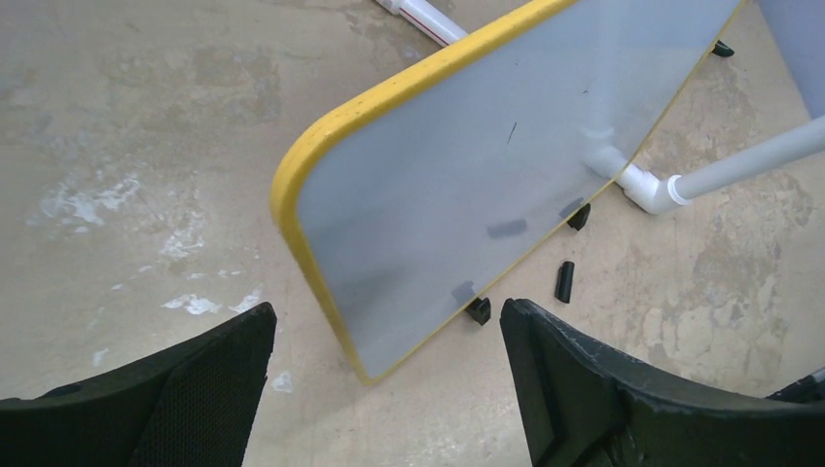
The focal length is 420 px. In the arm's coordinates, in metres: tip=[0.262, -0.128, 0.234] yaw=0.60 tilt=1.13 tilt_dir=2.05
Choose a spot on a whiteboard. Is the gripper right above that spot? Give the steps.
Whiteboard: at (422, 184)
Where the gripper would land: (368, 320)
Error right in the image ≈ 0.008 m
Error up in the image ≈ 0.044 m
Image right, in the arm's axes = (cos(yaw), sin(yaw)) = (cos(0.60), sin(0.60)) = (0.825, 0.565)
Image up, in the arm's axes = (-sin(yaw), cos(yaw)) = (-0.565, 0.825)
Move = error right · image right + error up · image up = 0.008 · (0.825, 0.565) + 0.044 · (-0.565, 0.825) = (-0.018, 0.041) m
Goal = tip + move = (0.262, -0.128) + (-0.018, 0.041) = (0.244, -0.087) m
Distance to move = √((-0.018)² + 0.041²) = 0.045 m
Lined up (within 0.02 m)? 0.045 ≥ 0.02, so no
